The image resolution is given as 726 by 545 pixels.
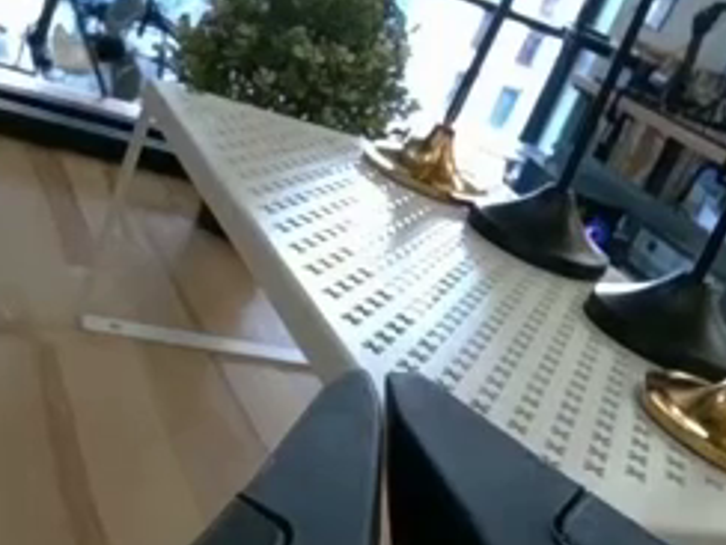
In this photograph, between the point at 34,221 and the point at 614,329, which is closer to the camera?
the point at 614,329

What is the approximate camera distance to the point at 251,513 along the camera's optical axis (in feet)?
0.238

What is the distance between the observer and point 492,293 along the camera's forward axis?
368mm

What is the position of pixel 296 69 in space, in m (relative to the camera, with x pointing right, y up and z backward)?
(-0.043, 0.126, -0.606)

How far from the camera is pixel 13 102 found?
71.7 centimetres

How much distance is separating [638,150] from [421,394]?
2.911 meters

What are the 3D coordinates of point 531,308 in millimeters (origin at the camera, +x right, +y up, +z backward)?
(63, -13, -372)

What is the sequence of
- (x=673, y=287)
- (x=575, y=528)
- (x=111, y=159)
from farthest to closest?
1. (x=111, y=159)
2. (x=673, y=287)
3. (x=575, y=528)

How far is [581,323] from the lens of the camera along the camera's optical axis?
37.9cm

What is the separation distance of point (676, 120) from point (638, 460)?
249.3 centimetres

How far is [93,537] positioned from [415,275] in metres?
0.155

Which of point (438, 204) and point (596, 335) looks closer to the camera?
point (596, 335)

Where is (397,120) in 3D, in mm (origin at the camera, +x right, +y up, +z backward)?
(22, 101, -652)

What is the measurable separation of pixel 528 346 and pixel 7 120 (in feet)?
1.651

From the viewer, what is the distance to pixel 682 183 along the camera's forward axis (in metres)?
2.739

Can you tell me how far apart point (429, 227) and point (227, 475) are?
0.142 m

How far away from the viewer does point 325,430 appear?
0.089 meters

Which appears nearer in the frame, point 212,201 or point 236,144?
point 212,201

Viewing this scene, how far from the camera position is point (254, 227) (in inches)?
12.85

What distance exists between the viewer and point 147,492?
0.399m

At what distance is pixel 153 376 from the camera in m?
0.483

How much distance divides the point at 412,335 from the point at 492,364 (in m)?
0.027

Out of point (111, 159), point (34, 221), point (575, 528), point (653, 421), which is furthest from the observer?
point (111, 159)
